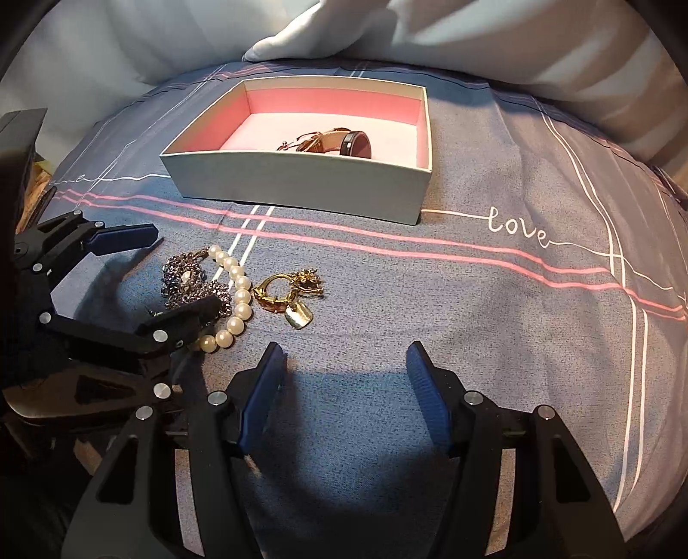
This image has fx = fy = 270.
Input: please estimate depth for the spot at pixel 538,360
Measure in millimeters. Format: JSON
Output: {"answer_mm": 118}
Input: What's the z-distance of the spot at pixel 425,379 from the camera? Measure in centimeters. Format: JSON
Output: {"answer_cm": 8.8}
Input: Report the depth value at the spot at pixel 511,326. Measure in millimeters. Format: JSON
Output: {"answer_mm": 130}
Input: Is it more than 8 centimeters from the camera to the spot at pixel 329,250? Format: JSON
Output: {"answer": true}
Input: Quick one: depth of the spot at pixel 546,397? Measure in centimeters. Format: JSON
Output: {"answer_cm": 10.4}
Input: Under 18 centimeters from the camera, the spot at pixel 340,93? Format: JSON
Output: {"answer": false}
